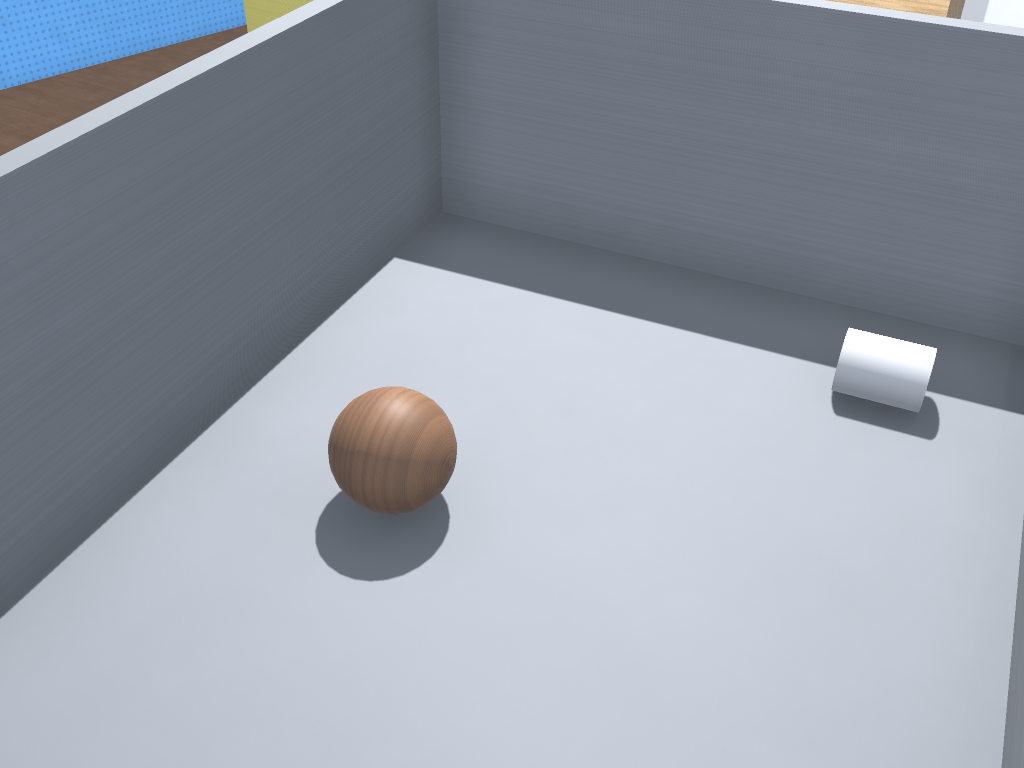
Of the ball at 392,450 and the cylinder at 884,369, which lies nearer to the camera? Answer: The ball.
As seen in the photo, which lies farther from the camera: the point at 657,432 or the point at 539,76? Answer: The point at 539,76.
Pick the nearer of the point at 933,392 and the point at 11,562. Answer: The point at 11,562.
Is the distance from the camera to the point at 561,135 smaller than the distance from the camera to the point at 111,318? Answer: No.
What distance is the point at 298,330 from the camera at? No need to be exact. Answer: Roughly 58 cm.
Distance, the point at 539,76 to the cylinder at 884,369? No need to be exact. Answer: Roughly 26 cm.
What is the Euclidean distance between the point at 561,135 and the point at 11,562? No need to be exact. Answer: Roughly 39 cm.
